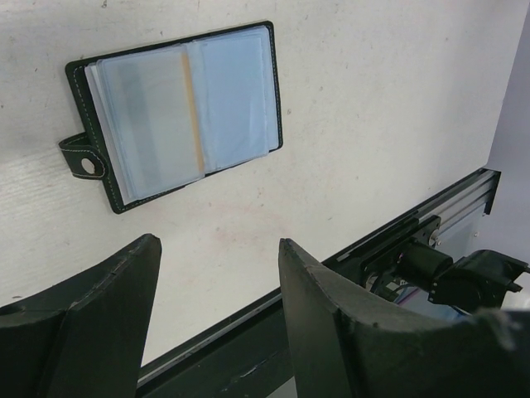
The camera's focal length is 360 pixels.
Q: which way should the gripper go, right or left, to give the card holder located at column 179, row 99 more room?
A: right
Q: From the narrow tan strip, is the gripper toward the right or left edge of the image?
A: right
